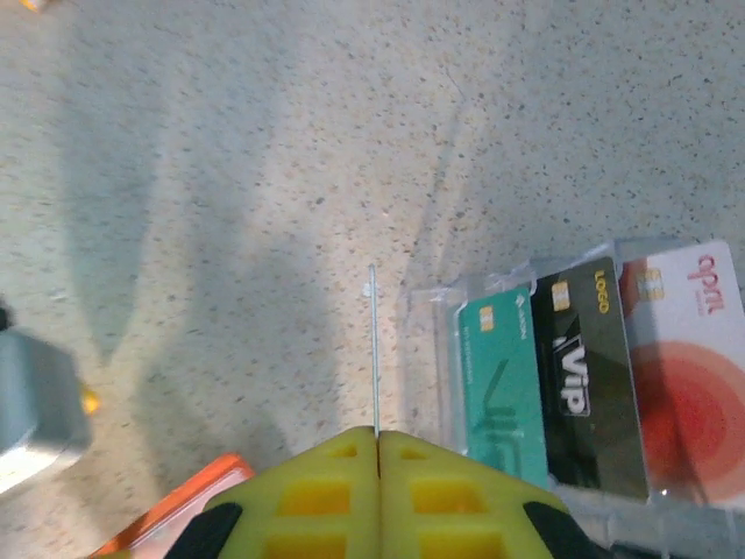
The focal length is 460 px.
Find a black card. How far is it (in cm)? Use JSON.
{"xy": [590, 418], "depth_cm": 16.9}
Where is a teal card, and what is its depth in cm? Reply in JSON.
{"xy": [505, 437], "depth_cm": 19.5}
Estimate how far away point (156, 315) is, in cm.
26.6
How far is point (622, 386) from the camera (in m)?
0.161
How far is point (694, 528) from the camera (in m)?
0.153
